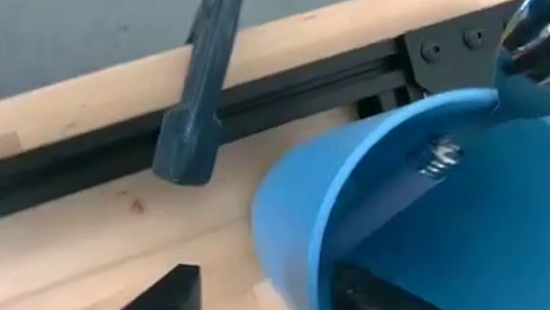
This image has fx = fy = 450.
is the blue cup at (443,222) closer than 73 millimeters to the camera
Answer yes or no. no
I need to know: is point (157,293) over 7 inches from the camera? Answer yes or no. no
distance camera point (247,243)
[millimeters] 196 millimeters or so.
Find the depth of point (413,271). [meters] I'd estimate 0.153 meters.
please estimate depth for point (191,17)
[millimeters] That's 1011 millimeters.
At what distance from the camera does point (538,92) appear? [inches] 3.6 inches from the camera.
